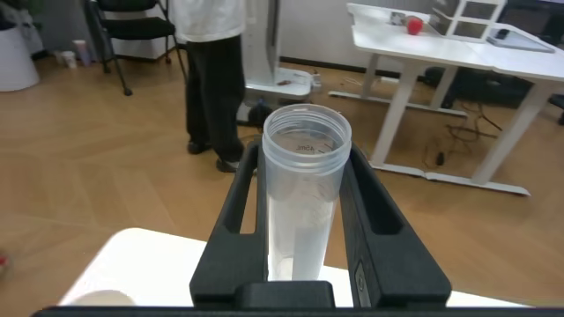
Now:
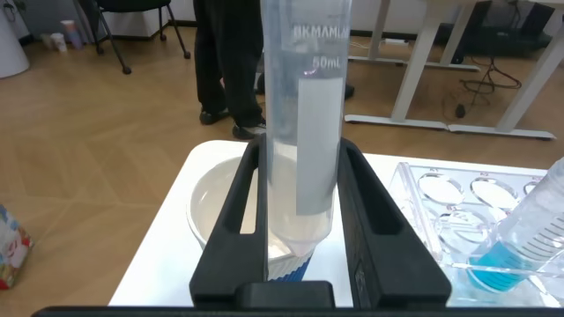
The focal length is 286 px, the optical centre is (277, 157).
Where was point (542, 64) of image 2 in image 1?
[512, 126]
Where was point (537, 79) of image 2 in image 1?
[507, 139]
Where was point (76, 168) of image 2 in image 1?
[63, 188]
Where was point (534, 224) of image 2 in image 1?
out of view
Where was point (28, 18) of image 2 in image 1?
[44, 35]
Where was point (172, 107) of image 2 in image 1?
[164, 133]
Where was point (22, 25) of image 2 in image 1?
[37, 41]
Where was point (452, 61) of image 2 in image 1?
[441, 105]
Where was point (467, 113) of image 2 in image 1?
[446, 161]
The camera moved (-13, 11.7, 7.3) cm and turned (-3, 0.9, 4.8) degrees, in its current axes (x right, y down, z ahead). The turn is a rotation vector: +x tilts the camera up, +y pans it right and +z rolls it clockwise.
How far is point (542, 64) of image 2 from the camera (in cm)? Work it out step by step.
Match in image 1: (512, 126)
Lens distortion: small
With the camera's turn undone = (512, 126) rotated by (3, -0.9, -4.8) degrees = (503, 92)
Parallax in x = 503 - 542 = -39 px
Pixels from centre = 503 - 277 = 226 px
Depth = (focal length · move right - pixels from centre · move ahead) / parallax = (286 · (-13) - 226 · 7.3) / (-39) = (-3718 - 1649.8) / (-39) = -5367.8 / (-39) = 137.6 cm
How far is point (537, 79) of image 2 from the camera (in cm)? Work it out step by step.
Match in image 1: (507, 139)
Lens distortion: small
With the camera's turn undone = (507, 139) rotated by (3, -0.9, -4.8) degrees = (498, 105)
Parallax in x = 498 - 537 = -39 px
Pixels from centre = 498 - 277 = 221 px
Depth = (focal length · move right - pixels from centre · move ahead) / parallax = (286 · (-13) - 221 · 7.3) / (-39) = (-3718 - 1613.3) / (-39) = -5331.3 / (-39) = 136.7 cm
